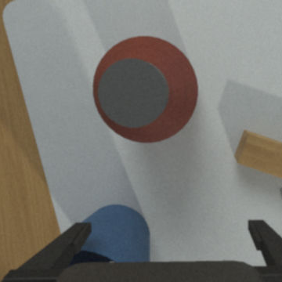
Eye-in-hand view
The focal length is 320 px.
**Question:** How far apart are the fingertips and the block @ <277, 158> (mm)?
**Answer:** 106 millimetres

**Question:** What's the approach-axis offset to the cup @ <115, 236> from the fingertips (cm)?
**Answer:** 2.6 centimetres

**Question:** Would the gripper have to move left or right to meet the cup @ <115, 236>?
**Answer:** left

